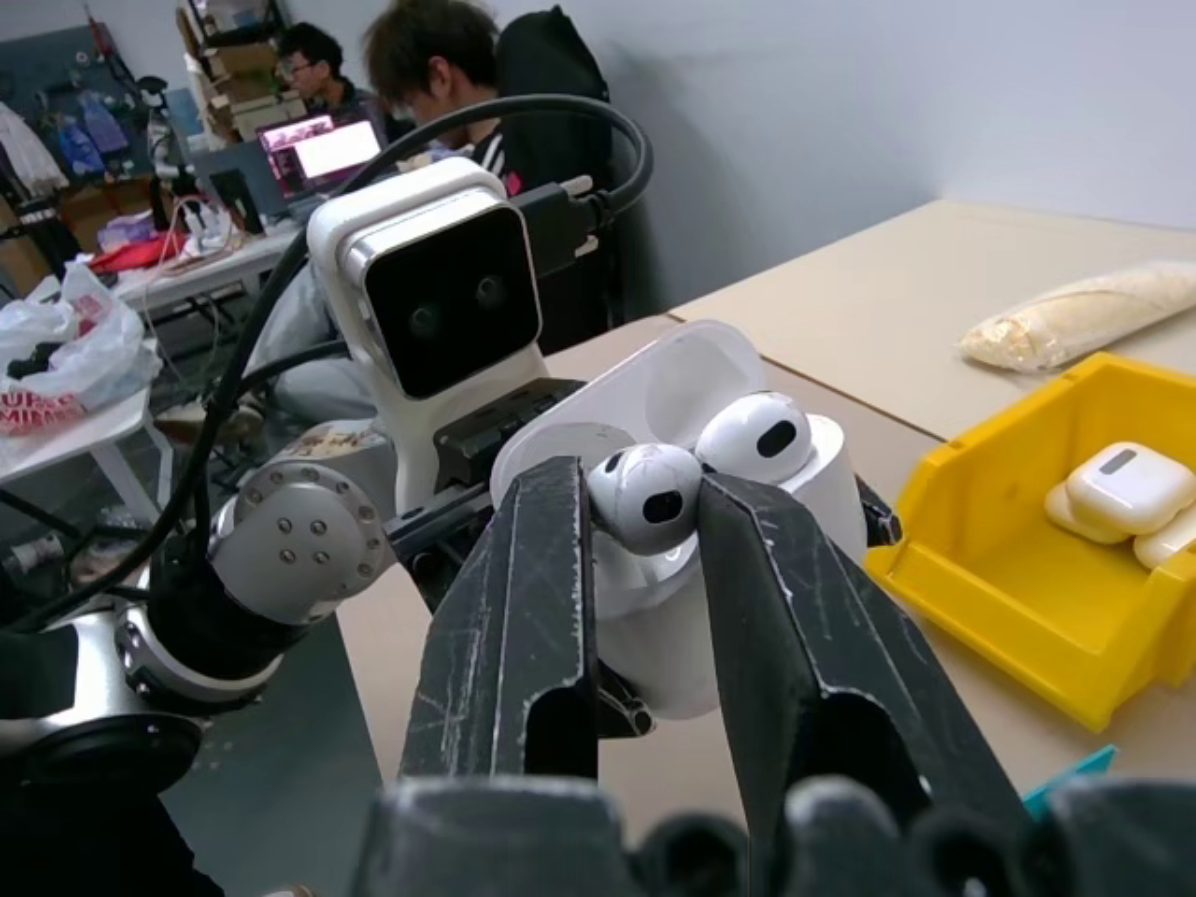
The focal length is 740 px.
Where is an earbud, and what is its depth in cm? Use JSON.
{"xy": [645, 486], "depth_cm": 9.4}
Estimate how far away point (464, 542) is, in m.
0.191
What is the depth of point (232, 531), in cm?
26.2
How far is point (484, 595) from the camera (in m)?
0.066
